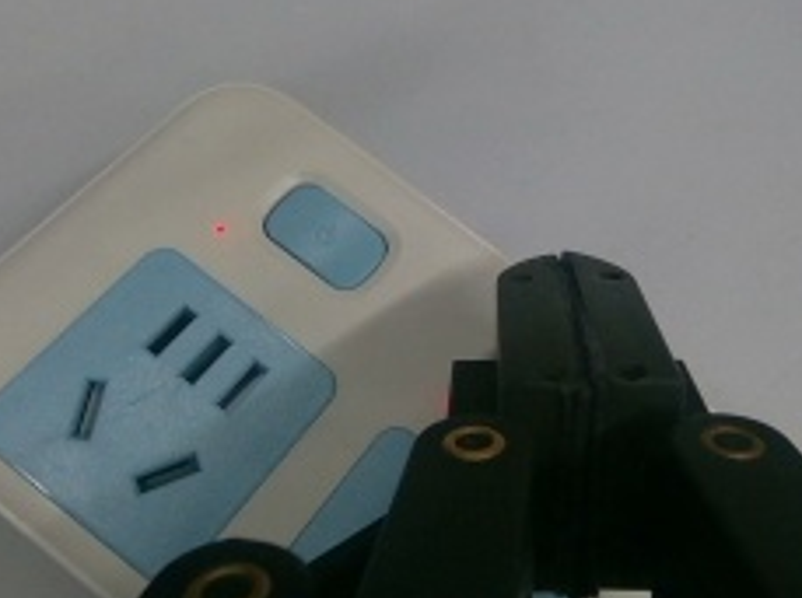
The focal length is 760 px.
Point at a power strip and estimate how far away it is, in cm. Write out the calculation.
Position in the image: (169, 393)
Edges: (42, 545), (379, 161)
Apparent span = sqrt((379 - 42)**2 + (545 - 161)**2) = 511 px
True span ~ 6.9 cm
Distance from the camera = focal length * true span / apparent span = 760 * 6.9 / 511 = 10.3 cm
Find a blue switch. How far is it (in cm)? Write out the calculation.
Position in the image: (327, 232)
Edges: (281, 200), (373, 271)
Apparent span = sqrt((373 - 281)**2 + (271 - 200)**2) = 116 px
True span ~ 1.8 cm
Distance from the camera = focal length * true span / apparent span = 760 * 1.8 / 116 = 11.8 cm
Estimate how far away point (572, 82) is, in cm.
17.0
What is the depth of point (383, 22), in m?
0.167
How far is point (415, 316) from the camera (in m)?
0.112
